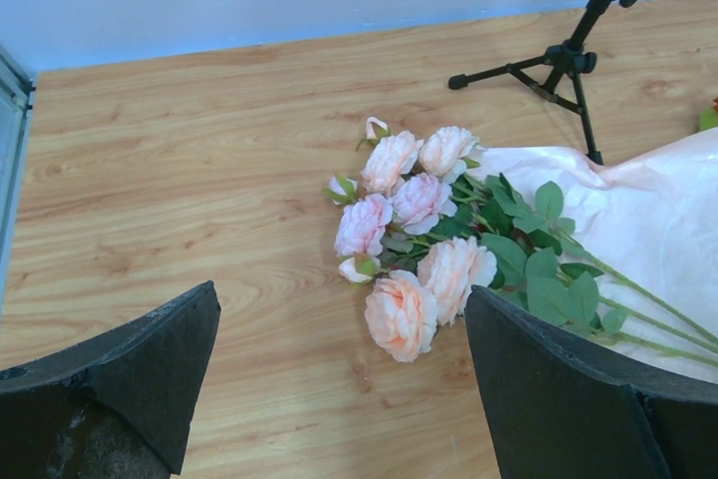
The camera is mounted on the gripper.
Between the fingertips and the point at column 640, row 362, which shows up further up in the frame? The fingertips.
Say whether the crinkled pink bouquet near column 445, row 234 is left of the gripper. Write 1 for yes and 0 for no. 0
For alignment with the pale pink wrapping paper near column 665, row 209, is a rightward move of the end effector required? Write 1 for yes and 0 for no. 1
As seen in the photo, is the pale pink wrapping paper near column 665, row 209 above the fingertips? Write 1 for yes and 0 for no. 1.
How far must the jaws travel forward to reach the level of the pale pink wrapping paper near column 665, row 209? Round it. Approx. 9 in.
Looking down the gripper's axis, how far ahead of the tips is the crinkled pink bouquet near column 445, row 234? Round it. Approx. 7 in.
